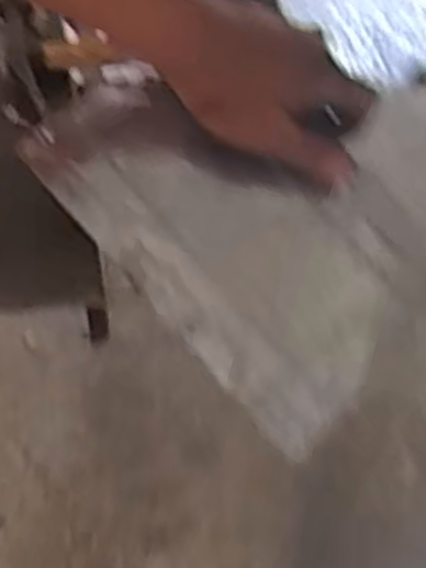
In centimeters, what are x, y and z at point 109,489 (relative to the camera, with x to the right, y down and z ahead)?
(-11.9, 23.5, 96.5)

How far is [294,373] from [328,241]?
88 millimetres

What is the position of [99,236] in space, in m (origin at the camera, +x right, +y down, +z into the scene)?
(-0.073, -0.030, 0.537)

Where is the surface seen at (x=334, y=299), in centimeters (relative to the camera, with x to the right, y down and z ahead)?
(7.5, 1.0, 53.0)

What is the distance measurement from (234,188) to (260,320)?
9.7 cm

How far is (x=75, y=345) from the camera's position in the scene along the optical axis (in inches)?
41.90

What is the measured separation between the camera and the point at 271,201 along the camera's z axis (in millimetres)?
561

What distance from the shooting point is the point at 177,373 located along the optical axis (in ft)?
3.42

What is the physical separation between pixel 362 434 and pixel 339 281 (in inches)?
18.41

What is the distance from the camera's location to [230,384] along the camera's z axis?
502 mm

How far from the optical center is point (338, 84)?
0.52 m

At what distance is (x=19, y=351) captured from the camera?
107.0cm

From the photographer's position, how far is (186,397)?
3.359ft

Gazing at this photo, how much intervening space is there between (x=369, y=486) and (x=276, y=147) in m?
0.57

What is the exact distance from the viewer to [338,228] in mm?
545

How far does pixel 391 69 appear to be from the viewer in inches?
55.87

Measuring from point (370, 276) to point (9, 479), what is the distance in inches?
23.31

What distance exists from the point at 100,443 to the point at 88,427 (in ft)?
0.09
